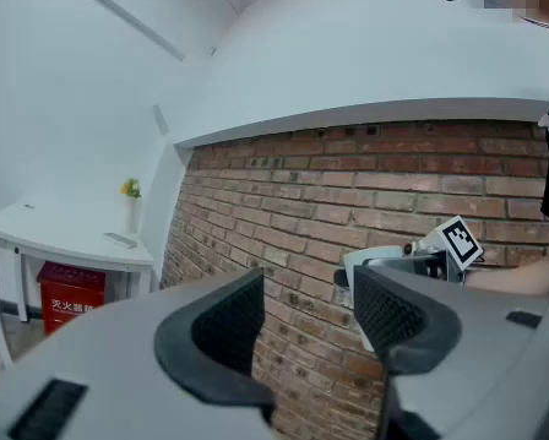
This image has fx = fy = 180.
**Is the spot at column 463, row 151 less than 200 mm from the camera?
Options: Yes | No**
No

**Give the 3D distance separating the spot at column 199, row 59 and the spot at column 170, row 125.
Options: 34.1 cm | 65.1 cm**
65.1 cm

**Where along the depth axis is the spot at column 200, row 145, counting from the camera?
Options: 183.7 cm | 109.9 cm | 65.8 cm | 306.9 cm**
109.9 cm

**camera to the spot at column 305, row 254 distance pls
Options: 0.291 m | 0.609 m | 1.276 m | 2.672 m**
0.609 m

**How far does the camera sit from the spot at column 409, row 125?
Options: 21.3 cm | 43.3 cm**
43.3 cm

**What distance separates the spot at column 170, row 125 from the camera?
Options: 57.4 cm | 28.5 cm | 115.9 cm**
115.9 cm

